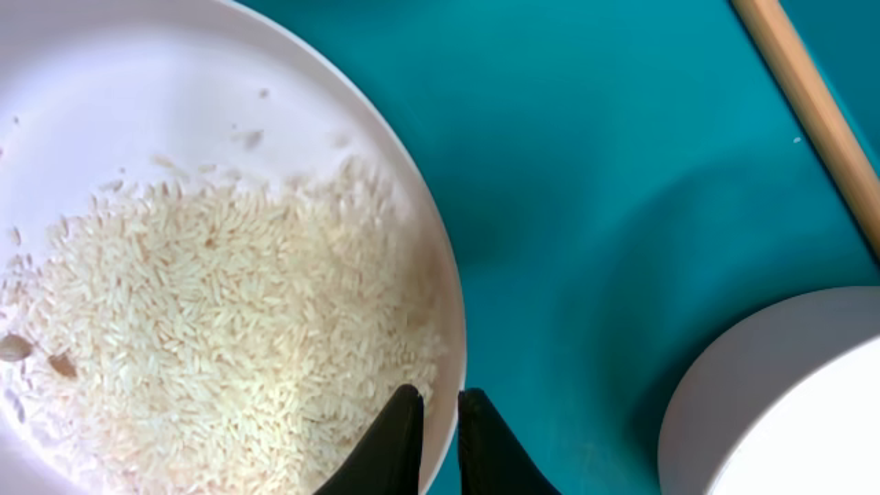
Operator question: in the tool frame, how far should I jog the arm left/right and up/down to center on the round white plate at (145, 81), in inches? 3.2 to the left; 2.4 up
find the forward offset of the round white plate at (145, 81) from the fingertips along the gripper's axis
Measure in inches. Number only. 2.4
